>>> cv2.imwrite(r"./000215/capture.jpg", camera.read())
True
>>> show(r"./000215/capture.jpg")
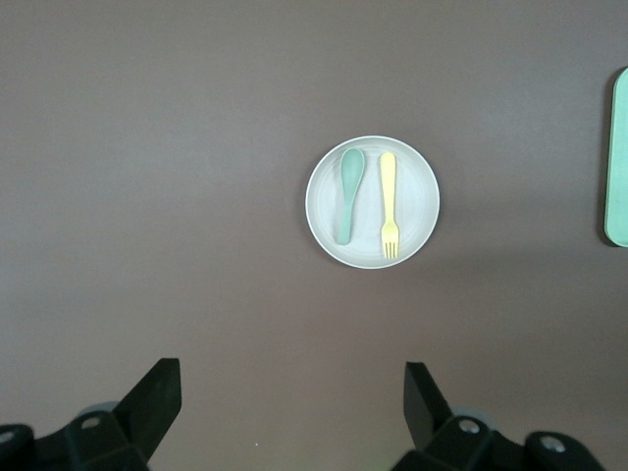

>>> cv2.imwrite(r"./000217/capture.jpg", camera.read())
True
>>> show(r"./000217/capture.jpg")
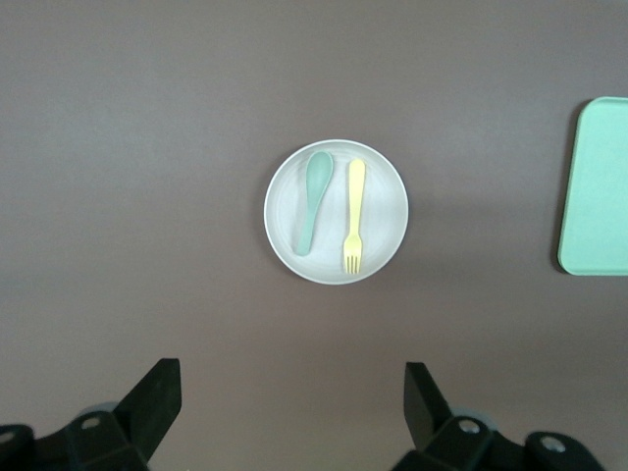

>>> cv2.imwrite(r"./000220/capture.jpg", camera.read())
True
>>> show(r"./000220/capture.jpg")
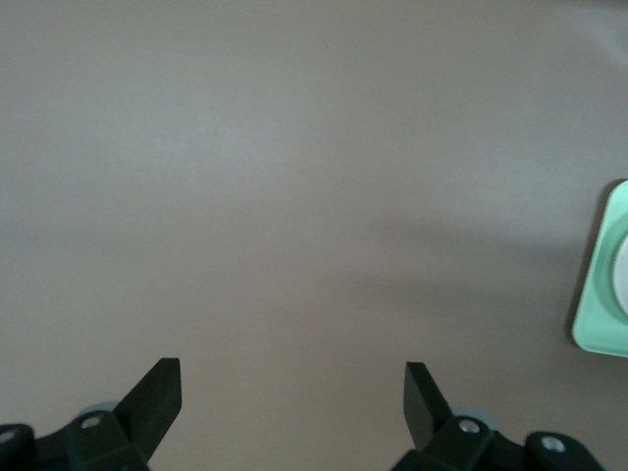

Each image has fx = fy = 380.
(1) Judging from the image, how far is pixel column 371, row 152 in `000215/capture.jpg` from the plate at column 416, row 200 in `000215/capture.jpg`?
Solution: 10.1 cm
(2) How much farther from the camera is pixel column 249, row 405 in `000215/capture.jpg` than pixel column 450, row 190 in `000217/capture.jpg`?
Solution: 9.8 cm
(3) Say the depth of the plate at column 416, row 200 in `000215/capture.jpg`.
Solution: 58.3 cm
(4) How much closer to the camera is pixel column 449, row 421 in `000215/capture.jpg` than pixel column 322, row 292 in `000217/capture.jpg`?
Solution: 44.9 cm
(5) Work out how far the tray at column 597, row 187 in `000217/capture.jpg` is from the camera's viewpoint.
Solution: 56.8 cm
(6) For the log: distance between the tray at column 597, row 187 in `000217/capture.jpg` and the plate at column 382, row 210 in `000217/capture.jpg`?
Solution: 33.3 cm
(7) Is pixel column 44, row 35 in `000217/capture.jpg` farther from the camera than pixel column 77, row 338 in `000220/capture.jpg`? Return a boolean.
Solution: false
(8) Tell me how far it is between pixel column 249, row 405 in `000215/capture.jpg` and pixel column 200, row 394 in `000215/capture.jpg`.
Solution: 8.6 cm
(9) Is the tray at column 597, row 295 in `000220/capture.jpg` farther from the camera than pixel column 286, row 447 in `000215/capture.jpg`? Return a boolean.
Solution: false
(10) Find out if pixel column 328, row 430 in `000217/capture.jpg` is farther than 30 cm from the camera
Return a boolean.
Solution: true
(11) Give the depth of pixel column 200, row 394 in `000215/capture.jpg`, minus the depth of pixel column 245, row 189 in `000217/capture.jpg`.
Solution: 12.9 cm
